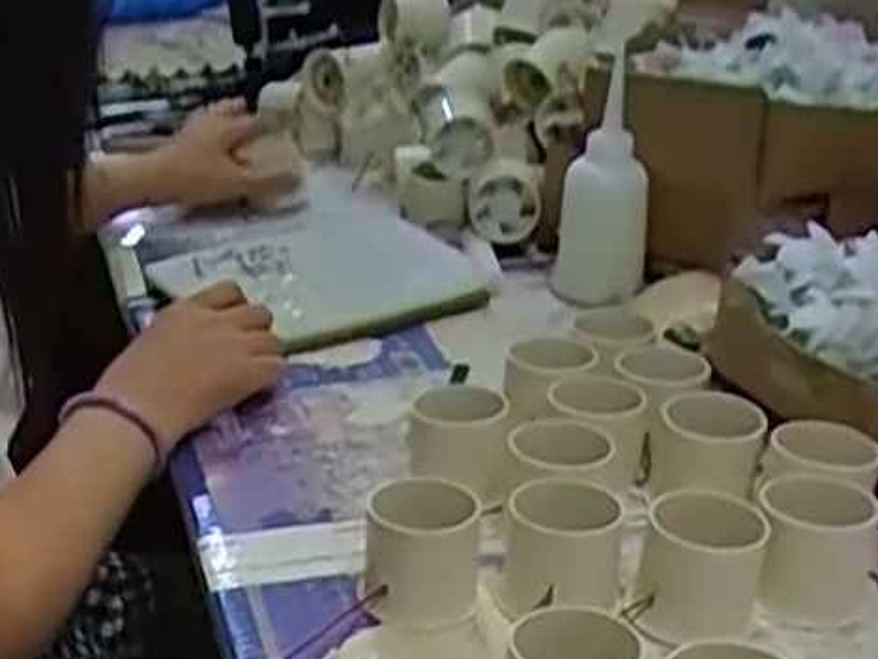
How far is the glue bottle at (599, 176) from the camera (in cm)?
90.1
